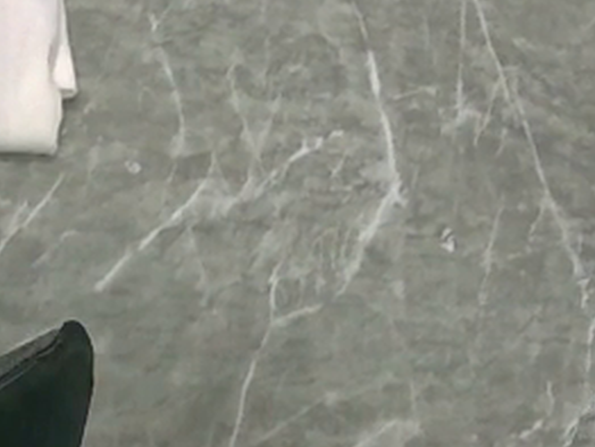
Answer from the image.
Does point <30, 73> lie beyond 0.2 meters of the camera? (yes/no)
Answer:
yes
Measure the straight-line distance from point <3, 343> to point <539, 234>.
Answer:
roughly 0.310 meters
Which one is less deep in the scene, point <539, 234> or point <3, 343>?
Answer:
point <3, 343>
